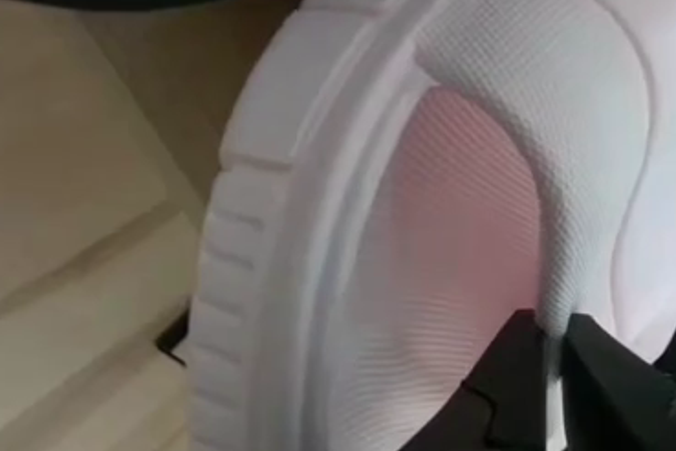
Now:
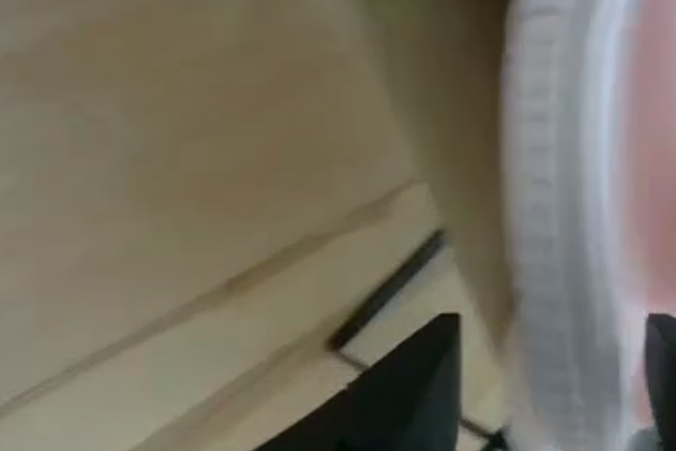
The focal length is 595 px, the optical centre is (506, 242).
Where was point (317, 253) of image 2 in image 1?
[184, 215]
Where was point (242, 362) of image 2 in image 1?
[103, 341]
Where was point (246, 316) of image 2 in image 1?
[101, 293]
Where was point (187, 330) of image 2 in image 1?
[26, 319]
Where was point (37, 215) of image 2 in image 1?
out of view
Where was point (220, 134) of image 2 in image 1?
[37, 91]
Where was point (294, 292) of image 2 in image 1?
[158, 260]
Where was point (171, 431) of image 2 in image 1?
[21, 426]
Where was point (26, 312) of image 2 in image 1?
out of view
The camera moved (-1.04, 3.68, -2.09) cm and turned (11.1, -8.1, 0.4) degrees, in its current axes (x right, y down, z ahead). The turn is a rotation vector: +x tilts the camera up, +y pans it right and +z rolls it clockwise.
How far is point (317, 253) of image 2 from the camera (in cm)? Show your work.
In image 1: (184, 215)
Lens distortion: small
With the camera's turn undone = (184, 215) rotated by (-11.1, 8.1, -0.4) degrees = (283, 331)
Parallax in y = 331 - 253 = 78 px
Pixels from centre = 331 - 242 = 89 px
Depth = (focal length * move down - pixels from centre * move ahead) / parallax = (595 * 3.68 - 89 * (-2.09)) / 78 = (2189.6 - (-186.01)) / 78 = 2375.61 / 78 = 30.5 cm
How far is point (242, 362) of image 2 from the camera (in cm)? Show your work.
In image 1: (103, 341)
Lens distortion: small
With the camera's turn undone = (103, 341) rotated by (-11.1, 8.1, -0.4) degrees = (200, 454)
Parallax in y = 454 - 362 = 92 px
Pixels from centre = 454 - 242 = 212 px
Depth = (focal length * move down - pixels from centre * move ahead) / parallax = (595 * 3.68 - 212 * (-2.09)) / 92 = (2189.6 - (-443.08)) / 92 = 2632.68 / 92 = 28.6 cm
